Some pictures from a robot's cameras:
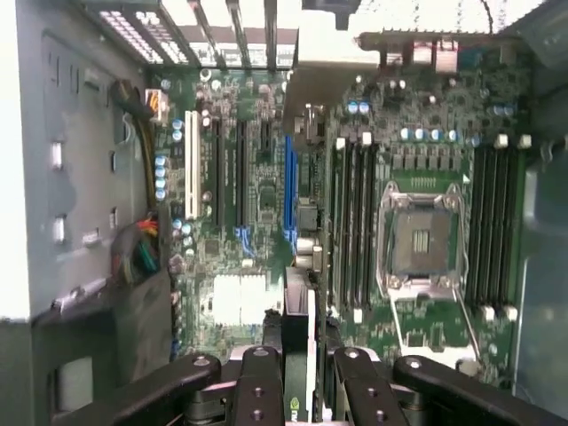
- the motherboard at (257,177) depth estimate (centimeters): 30
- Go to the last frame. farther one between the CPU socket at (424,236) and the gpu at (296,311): CPU socket
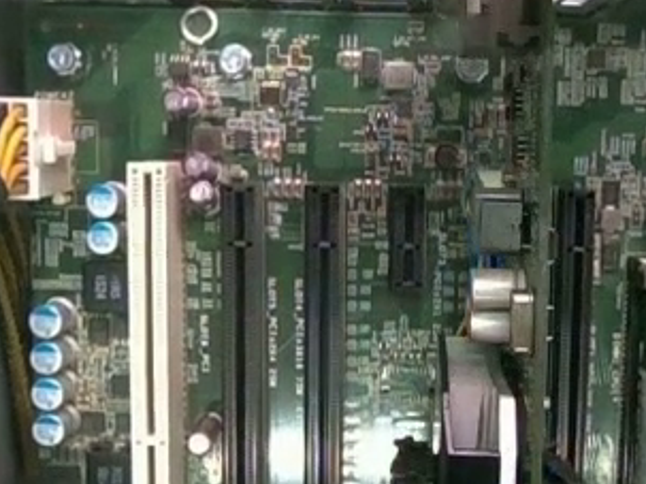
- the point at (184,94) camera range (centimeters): 21
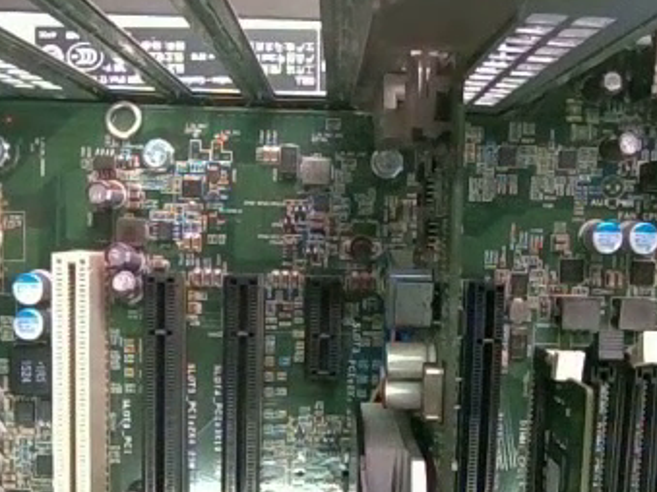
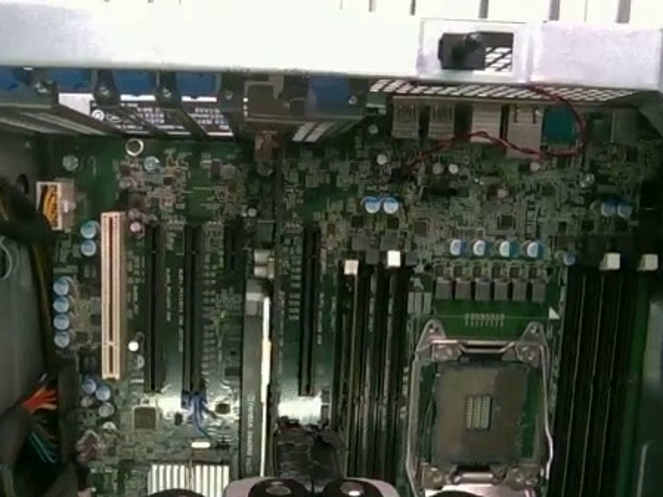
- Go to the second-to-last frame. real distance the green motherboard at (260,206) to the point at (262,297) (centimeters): 2
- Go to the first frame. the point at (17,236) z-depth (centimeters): 15
